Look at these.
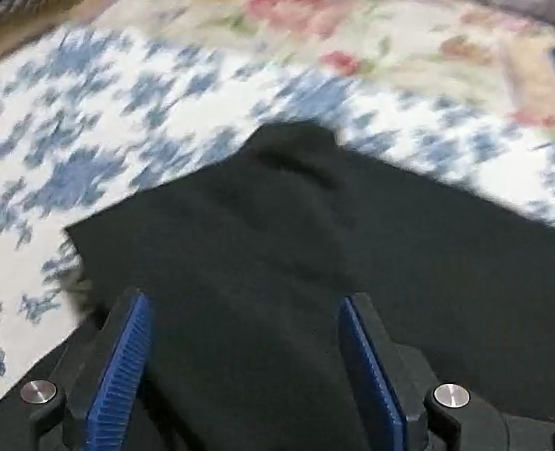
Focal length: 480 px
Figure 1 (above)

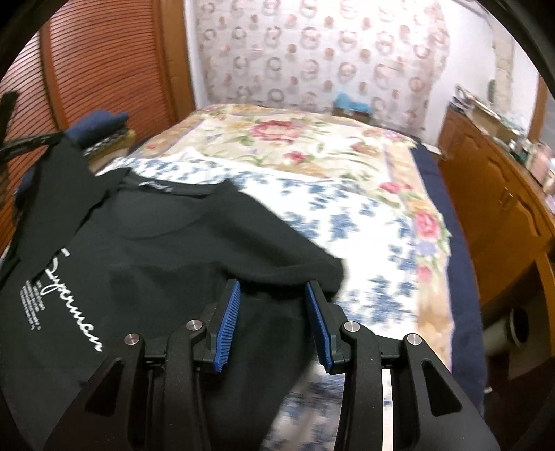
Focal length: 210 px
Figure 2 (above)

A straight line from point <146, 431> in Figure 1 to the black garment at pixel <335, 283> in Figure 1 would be 0.106 m long.
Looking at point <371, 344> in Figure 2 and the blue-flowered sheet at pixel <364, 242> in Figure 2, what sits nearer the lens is point <371, 344> in Figure 2.
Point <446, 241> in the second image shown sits 0.490 m from the camera.
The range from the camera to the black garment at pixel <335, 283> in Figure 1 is 0.223 m.
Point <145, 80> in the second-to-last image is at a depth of 0.358 m.
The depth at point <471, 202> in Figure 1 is 0.274 m.
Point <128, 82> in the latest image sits 0.705 m from the camera.
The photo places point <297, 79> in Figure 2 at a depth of 1.508 m.
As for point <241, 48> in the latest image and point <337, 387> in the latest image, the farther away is point <241, 48> in the latest image.
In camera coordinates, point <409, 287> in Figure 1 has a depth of 0.232 m.
